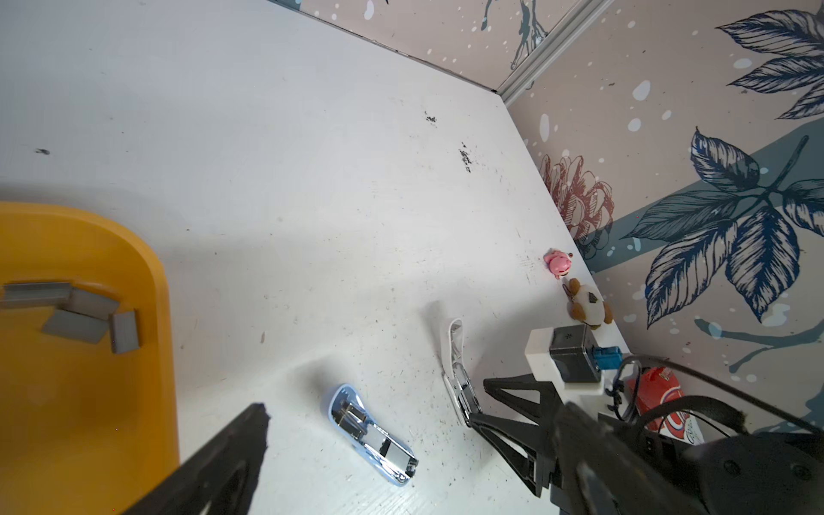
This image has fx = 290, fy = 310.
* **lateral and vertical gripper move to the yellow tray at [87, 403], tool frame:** Left: 18 centimetres, then down: 6 centimetres.
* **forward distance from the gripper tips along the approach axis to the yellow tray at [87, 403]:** 5 centimetres.
